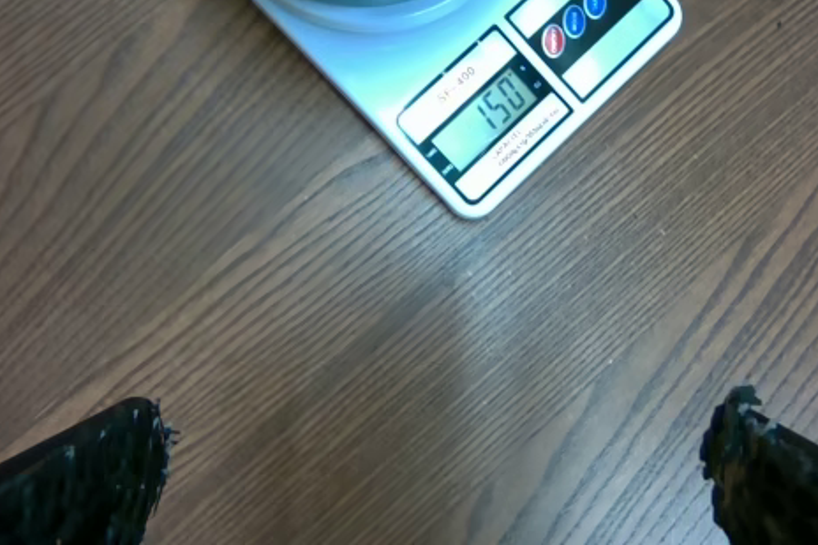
Along its longest axis, the display at x=503, y=101 measures 0.05 metres.
To fit around the display at x=503, y=101, the fingers should spread 0.02 metres.
A string stretched from the display at x=503, y=101 to the scale at x=475, y=67 would measure 0.02 metres.
